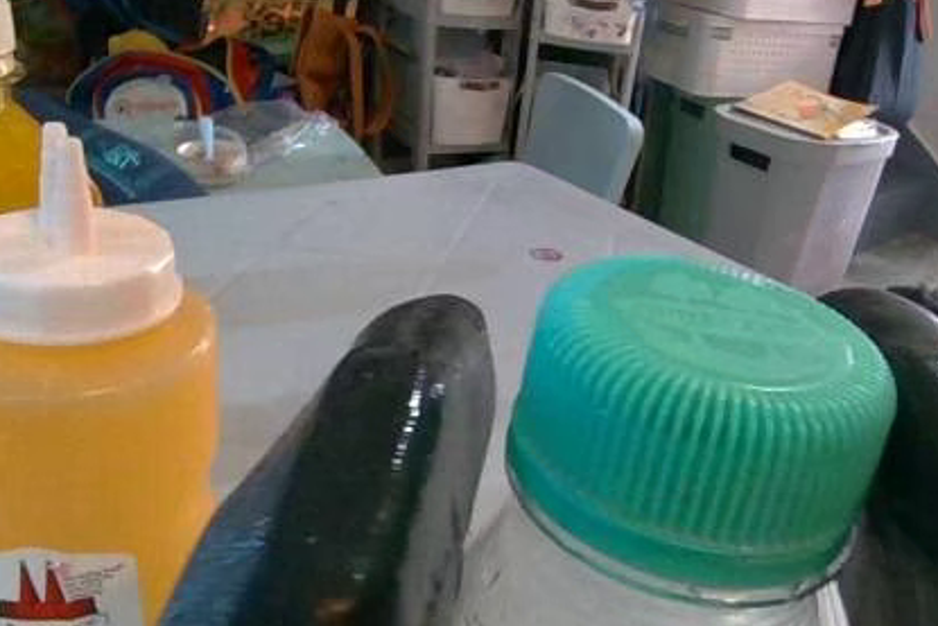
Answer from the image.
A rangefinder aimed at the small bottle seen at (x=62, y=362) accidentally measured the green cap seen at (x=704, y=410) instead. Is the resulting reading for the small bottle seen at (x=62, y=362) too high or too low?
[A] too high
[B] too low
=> [B] too low
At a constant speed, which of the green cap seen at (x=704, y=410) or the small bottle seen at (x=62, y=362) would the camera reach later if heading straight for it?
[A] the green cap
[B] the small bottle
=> [B] the small bottle
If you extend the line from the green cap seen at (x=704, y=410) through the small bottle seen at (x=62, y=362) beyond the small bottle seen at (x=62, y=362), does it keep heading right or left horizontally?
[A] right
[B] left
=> [B] left
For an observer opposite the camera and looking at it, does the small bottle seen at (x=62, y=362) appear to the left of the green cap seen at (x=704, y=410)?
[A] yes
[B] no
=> [B] no
